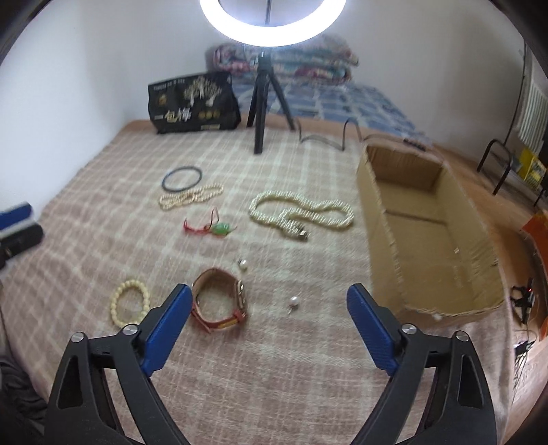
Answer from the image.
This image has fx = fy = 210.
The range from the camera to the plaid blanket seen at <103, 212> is 27.5 centimetres.
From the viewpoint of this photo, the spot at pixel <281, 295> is 19.8 centimetres away.
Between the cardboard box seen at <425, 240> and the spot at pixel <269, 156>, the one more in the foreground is the cardboard box seen at <425, 240>.
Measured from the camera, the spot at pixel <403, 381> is 4.0 centimetres away.
